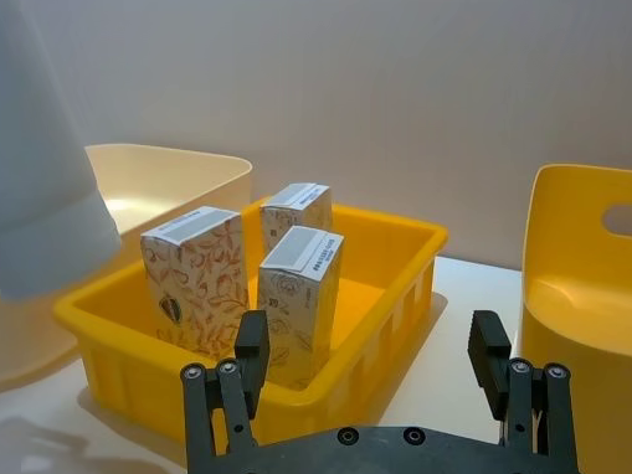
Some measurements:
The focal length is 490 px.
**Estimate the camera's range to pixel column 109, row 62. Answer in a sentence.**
Pixel column 109, row 62 sits 62.2 cm from the camera.

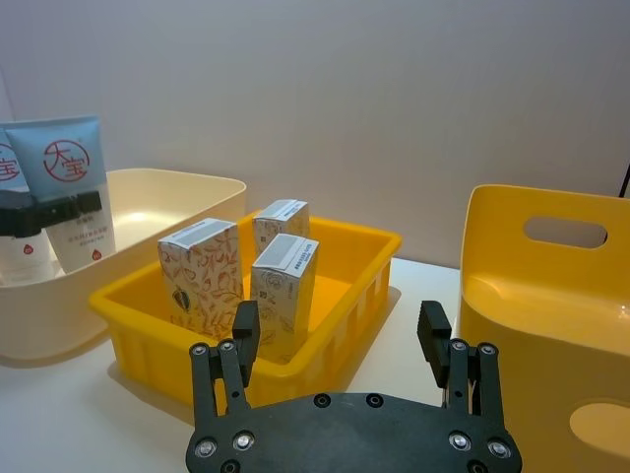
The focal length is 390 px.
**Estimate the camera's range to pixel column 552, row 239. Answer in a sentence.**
Pixel column 552, row 239 sits 44.2 cm from the camera.

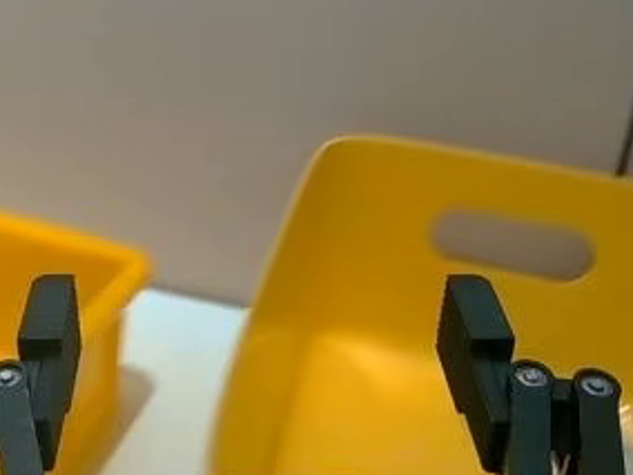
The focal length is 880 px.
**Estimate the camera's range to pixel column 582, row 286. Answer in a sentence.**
Pixel column 582, row 286 sits 45.8 cm from the camera.

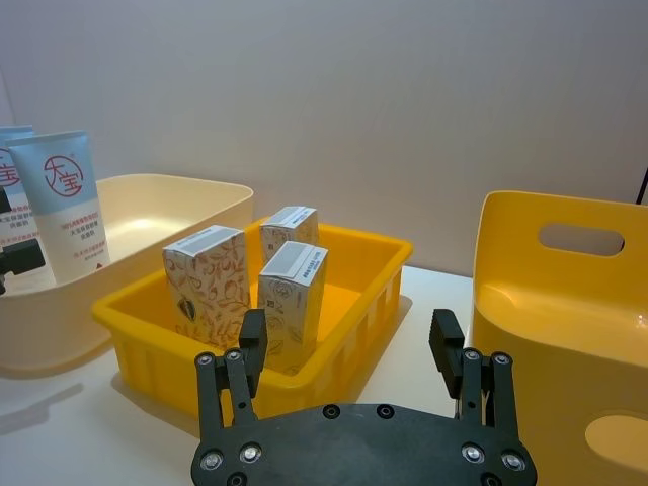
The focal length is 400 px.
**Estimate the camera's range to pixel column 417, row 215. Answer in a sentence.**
Pixel column 417, row 215 sits 49.8 cm from the camera.

